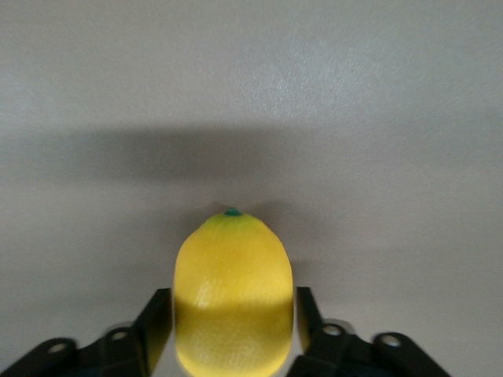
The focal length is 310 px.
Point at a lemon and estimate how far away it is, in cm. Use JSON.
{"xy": [233, 287], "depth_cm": 12.4}
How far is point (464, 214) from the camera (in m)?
0.175
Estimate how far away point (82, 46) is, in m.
0.151
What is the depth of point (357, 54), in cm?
15.4
